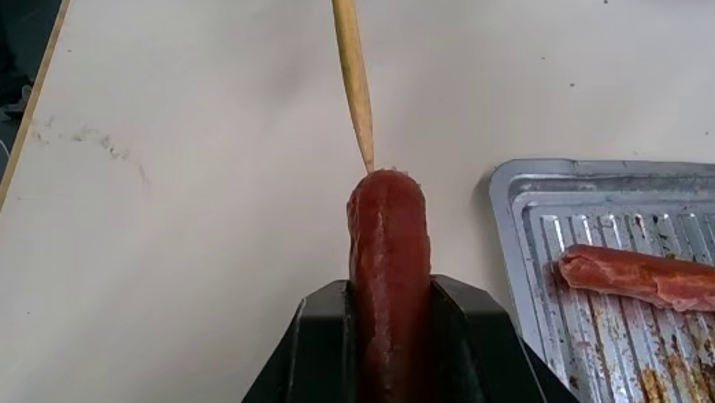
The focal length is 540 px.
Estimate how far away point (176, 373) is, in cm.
17.8
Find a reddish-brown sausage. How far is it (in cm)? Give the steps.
Location: (663, 283)
Opposite edges: (680, 310), (688, 262)
Size in the image = sqrt((688 - 680)**2 + (310 - 262)**2) = 49 px
Actual size ~ 1.8 cm
Distance = focal length * actual size / size in the image = 540 * 1.8 / 49 = 19.8 cm
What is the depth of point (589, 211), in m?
0.224
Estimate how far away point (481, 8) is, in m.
0.275
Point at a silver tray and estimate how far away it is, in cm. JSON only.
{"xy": [696, 399], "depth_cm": 19.6}
